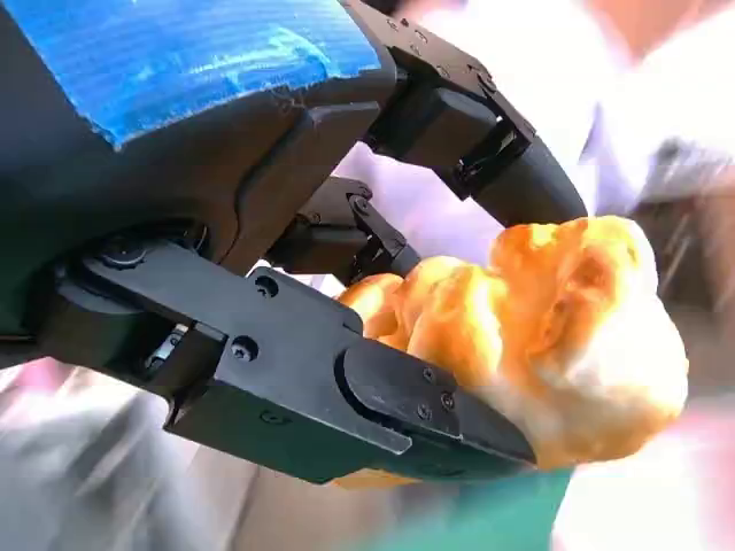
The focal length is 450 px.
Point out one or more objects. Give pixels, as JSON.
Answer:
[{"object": "bread roll", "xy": [552, 334]}]

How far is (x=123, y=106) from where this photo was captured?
0.052 meters
